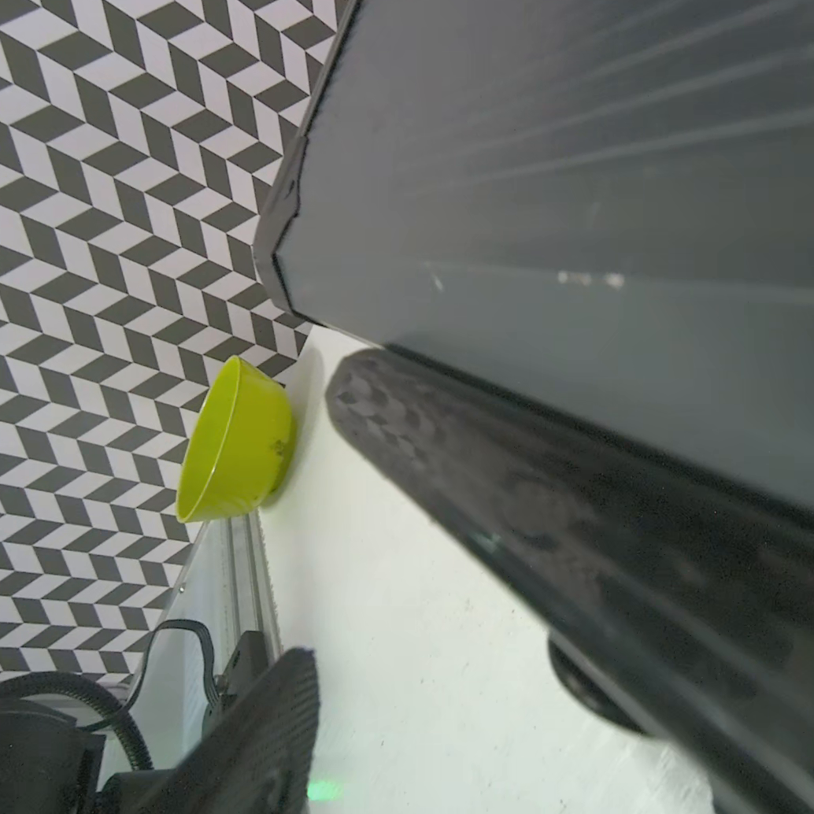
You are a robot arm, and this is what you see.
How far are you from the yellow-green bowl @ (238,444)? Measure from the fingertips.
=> Approximately 0.288 m
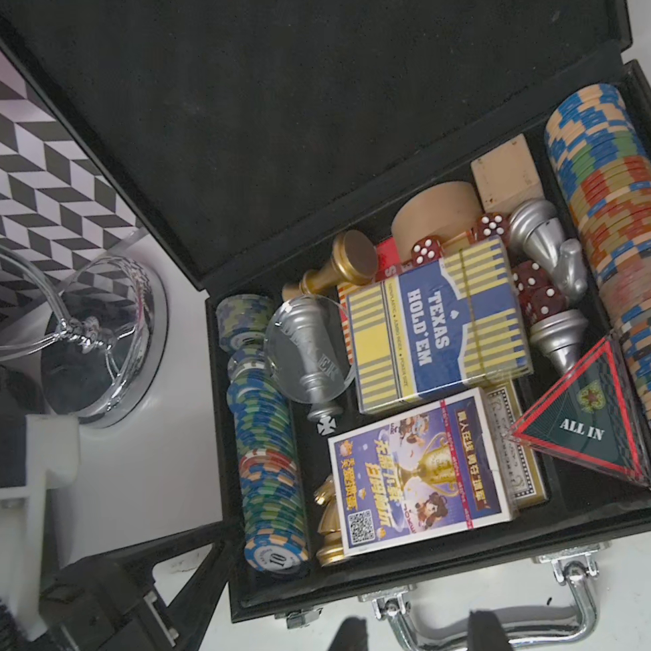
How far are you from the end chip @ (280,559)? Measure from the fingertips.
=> Approximately 0.161 m
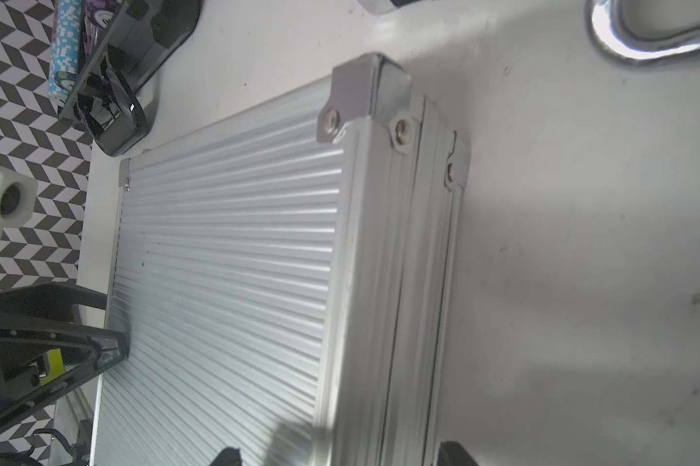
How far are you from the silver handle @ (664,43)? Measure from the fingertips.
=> Approximately 0.144 m
